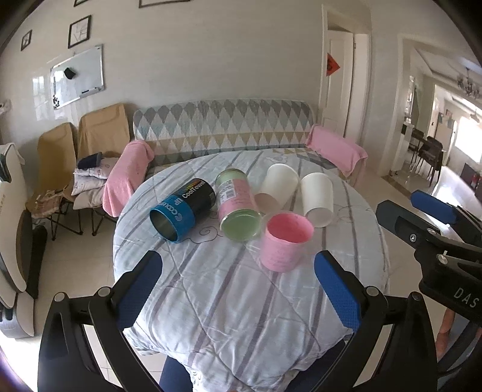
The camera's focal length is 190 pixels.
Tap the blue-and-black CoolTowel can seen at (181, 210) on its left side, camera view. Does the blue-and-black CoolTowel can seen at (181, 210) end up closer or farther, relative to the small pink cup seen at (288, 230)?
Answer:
closer
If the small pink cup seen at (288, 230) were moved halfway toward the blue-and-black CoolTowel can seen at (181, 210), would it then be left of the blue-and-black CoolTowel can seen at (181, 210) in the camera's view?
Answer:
no
